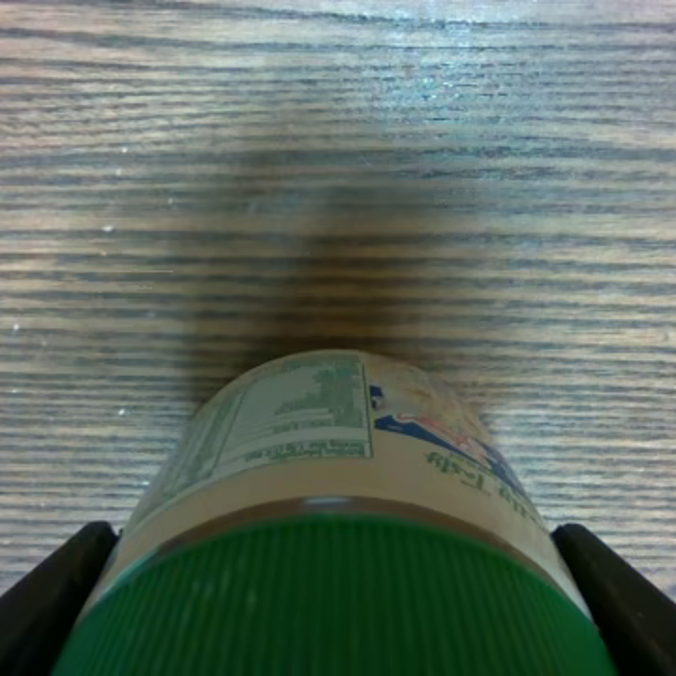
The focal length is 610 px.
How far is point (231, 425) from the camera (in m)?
0.090
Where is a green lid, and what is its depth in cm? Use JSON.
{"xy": [335, 594], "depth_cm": 5.8}
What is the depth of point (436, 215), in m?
0.116
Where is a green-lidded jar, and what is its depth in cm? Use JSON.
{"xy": [335, 551], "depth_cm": 6.2}
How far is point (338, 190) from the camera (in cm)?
11.5
